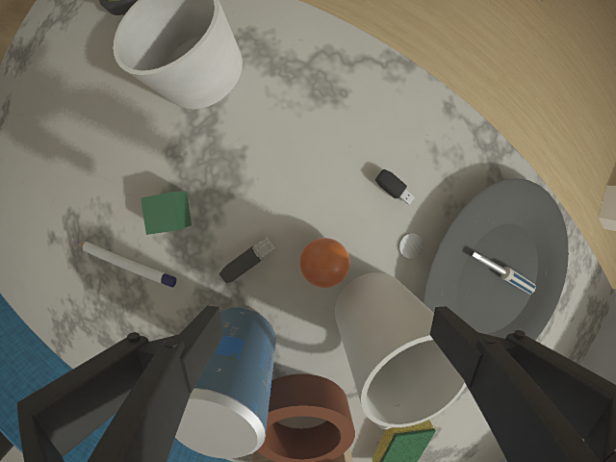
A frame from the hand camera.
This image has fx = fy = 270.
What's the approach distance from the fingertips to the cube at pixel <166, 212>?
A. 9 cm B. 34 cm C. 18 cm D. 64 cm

A

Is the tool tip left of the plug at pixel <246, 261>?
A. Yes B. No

B

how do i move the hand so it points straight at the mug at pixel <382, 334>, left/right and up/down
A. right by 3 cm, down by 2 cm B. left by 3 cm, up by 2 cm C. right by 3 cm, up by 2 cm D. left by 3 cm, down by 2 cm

A

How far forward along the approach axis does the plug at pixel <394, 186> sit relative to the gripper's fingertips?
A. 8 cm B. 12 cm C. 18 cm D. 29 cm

B

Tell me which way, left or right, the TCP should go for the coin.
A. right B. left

A

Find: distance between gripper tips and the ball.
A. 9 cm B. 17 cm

A

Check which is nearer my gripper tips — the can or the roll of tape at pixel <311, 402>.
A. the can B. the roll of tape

A

